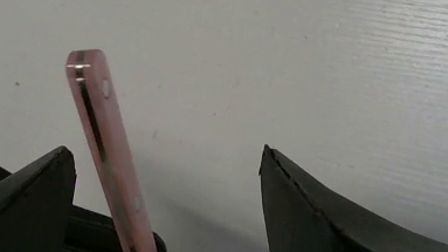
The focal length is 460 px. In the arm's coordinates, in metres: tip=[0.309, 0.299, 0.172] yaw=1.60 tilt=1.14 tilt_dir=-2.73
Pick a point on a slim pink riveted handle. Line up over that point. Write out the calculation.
Slim pink riveted handle: at (88, 73)
Where the gripper would land: (339, 162)
Error right in the image ≈ -0.001 m
Error up in the image ≈ 0.023 m
Image right, in the arm's axes = (cos(yaw), sin(yaw)) = (cos(1.60), sin(1.60)) = (-0.029, 1.000)
Image up, in the arm's axes = (-sin(yaw), cos(yaw)) = (-1.000, -0.029)
Move = error right · image right + error up · image up = -0.001 · (-0.029, 1.000) + 0.023 · (-1.000, -0.029) = (-0.023, -0.002) m
Goal = tip + move = (0.309, 0.299) + (-0.023, -0.002) = (0.286, 0.297) m
Distance to move = √((-0.023)² + (-0.002)²) = 0.023 m
Lined up already (within 0.02 m)? 0.023 ≥ 0.02, so no
